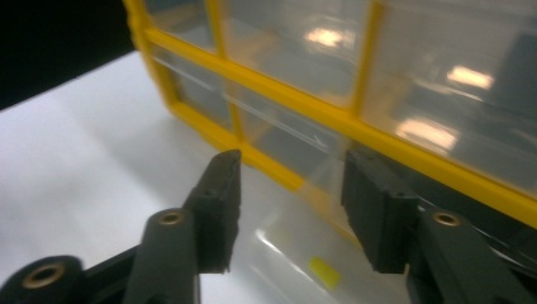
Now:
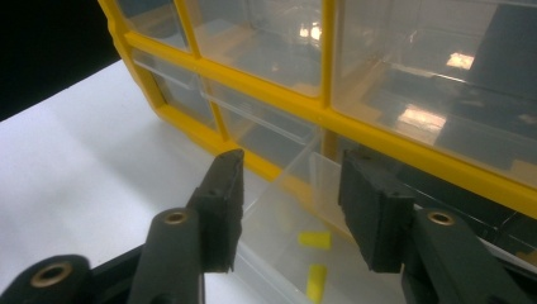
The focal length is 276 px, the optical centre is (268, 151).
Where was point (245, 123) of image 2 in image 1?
[262, 126]
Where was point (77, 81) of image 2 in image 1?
[87, 72]
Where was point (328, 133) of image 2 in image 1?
[352, 143]
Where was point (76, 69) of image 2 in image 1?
[87, 60]
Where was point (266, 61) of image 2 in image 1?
[295, 69]
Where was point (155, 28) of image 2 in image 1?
[179, 27]
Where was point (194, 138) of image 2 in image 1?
[207, 138]
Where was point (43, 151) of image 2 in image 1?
[52, 141]
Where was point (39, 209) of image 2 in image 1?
[48, 199]
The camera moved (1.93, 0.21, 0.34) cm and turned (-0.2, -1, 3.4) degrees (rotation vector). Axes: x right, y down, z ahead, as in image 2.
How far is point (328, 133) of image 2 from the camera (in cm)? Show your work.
Same point in image 1: (352, 143)
Lens distortion: small
Corrected for the turn = (352, 143) rotated by (0.2, 1, -3.4) degrees = (357, 137)
Shift in x = 357 - 328 = 29 px
Pixels from centre = 357 - 268 = 89 px
Depth = (focal length · move right - pixels from centre · move ahead) / shift = (276 · 1.93 - 89 · 0.34) / 29 = (532.68 - 30.26) / 29 = 502.42 / 29 = 17.3 cm
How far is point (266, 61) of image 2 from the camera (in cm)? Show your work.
Same point in image 1: (295, 69)
Lens distortion: small
Corrected for the turn = (295, 69) rotated by (0.2, 1, -3.4) degrees = (295, 66)
Shift in x = 295 - 266 = 29 px
Pixels from centre = 295 - 268 = 27 px
Depth = (focal length · move right - pixels from centre · move ahead) / shift = (276 · 1.93 - 27 · 0.34) / 29 = (532.68 - 9.18) / 29 = 523.5 / 29 = 18.1 cm
